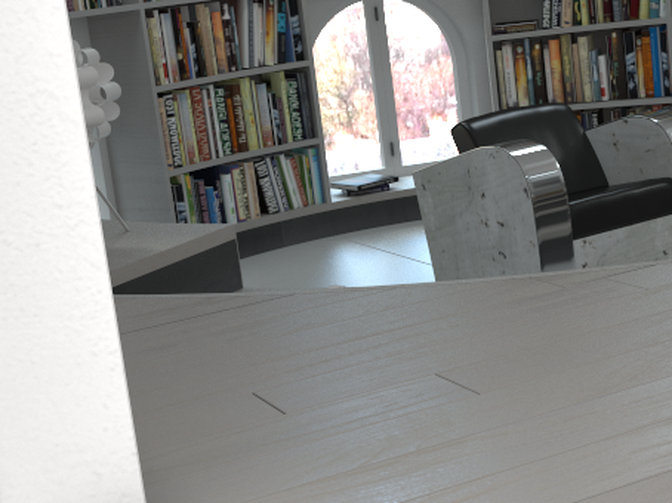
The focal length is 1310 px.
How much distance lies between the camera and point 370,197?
675 centimetres

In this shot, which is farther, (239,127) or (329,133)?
(329,133)

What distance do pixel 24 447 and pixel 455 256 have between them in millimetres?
3500

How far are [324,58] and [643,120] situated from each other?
28516 millimetres

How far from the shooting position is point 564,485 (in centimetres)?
149

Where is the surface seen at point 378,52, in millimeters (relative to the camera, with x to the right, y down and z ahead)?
(229, -1079, 7083)

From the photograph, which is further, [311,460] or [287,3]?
[287,3]

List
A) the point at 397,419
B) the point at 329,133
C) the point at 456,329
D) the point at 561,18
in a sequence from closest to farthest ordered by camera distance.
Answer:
the point at 397,419 → the point at 456,329 → the point at 561,18 → the point at 329,133

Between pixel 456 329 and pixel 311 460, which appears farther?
pixel 456 329

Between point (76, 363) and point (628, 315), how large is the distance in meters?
1.03

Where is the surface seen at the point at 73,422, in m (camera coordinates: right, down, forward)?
(-0.29, 0.19, 1.44)

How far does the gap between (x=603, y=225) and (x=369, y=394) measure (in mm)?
2787

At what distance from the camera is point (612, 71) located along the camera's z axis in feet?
21.7

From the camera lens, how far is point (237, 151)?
6.41 meters

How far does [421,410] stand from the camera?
1.81m

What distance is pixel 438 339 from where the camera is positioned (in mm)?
2137

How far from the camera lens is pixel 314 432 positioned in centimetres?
178

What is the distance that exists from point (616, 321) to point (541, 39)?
490 cm

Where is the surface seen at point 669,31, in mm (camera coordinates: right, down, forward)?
(1633, -1075, 6375)

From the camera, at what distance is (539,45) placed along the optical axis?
6658mm

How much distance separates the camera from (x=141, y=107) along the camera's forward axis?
6.02 m

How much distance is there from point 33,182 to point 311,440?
0.56 m

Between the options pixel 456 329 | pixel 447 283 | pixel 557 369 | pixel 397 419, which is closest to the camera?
pixel 397 419
